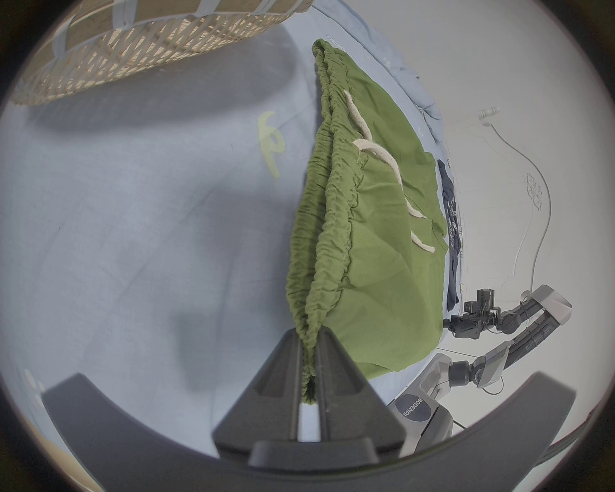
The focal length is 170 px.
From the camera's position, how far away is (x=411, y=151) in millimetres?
191

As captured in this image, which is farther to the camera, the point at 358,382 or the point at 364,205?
the point at 364,205

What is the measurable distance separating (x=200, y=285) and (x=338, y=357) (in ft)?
0.251

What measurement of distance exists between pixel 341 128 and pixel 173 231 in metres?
0.132

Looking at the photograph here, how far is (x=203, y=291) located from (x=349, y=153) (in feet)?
0.413

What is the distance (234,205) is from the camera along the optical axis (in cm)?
9.0

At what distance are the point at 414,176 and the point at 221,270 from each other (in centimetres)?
25.8

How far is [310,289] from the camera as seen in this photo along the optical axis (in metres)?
0.089

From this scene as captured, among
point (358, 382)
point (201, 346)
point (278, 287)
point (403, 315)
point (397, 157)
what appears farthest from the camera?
point (397, 157)

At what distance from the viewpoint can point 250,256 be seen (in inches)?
3.69

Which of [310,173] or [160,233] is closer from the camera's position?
[160,233]

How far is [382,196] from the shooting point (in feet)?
0.414

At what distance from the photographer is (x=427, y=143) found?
495 millimetres

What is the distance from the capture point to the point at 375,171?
0.121 metres

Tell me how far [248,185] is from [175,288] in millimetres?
72

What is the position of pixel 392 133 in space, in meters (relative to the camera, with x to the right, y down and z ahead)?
(0.108, -0.143, 0.171)

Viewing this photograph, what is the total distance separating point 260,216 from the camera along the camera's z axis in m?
0.099

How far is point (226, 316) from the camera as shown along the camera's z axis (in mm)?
83

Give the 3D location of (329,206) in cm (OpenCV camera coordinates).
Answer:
(1.3, -2.3, 9.6)

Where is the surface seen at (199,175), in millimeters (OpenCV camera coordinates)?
(-60, -39, 78)

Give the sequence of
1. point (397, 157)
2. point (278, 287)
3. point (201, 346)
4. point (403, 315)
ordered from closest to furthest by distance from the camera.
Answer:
1. point (201, 346)
2. point (278, 287)
3. point (403, 315)
4. point (397, 157)

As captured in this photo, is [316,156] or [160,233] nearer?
[160,233]

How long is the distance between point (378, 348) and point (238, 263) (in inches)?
5.40
